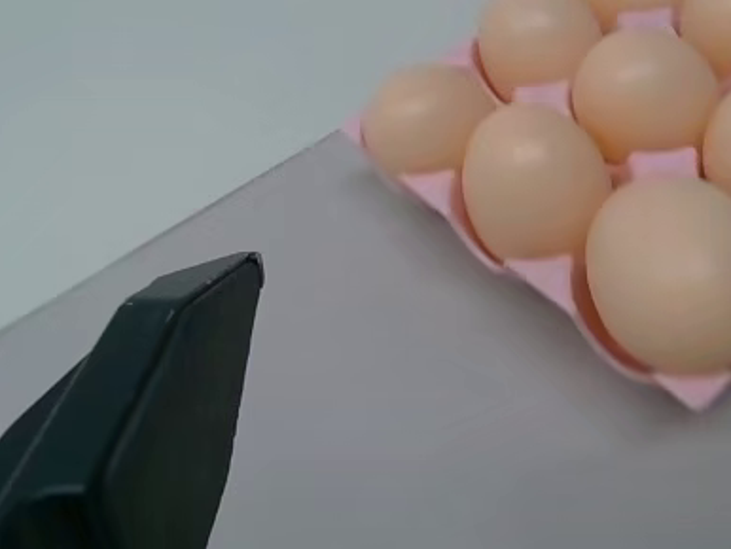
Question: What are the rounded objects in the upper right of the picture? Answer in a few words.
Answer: Eggs

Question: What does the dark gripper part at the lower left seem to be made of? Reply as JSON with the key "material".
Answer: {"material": "plastic"}

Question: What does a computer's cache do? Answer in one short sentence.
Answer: It keeps frequently used data close at hand so it can be reached faster.

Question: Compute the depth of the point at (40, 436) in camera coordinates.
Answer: 6.8 centimeters

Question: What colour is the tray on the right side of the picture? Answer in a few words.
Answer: Light pink

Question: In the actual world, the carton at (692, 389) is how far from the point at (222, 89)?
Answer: 23.1 centimeters

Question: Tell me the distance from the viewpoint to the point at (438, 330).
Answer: 20.8 centimeters

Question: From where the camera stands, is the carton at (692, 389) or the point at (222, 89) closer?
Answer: The carton at (692, 389)

